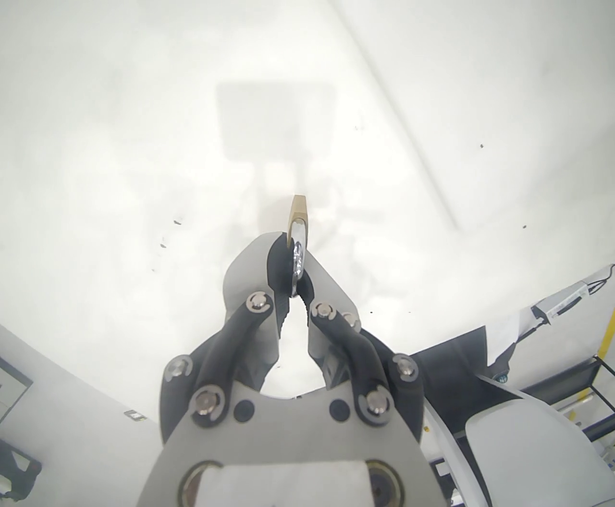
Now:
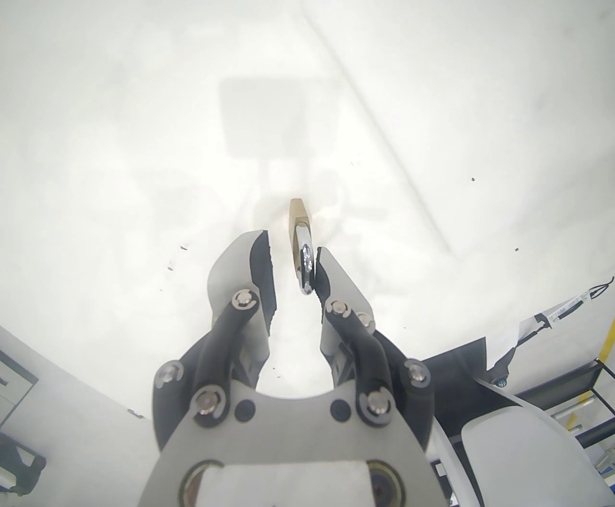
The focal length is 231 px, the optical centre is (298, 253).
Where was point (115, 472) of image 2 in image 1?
[112, 476]
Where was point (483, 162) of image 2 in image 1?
[488, 130]
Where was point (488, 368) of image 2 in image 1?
[489, 363]
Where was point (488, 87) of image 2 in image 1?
[491, 49]
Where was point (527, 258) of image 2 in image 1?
[533, 237]
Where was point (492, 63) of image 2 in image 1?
[494, 25]
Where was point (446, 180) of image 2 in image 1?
[450, 149]
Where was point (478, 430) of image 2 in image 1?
[482, 424]
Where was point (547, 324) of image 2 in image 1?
[545, 321]
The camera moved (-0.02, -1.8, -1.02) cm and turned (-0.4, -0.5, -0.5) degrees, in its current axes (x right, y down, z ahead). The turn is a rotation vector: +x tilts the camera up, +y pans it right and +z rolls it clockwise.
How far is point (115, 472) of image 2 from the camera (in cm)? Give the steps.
Same point in image 1: (112, 476)
Lens distortion: too large to triangulate
Depth ~ 174.3 cm
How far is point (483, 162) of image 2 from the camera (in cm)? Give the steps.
Same point in image 1: (488, 130)
Lens distortion: too large to triangulate
Depth ~ 15.0 cm
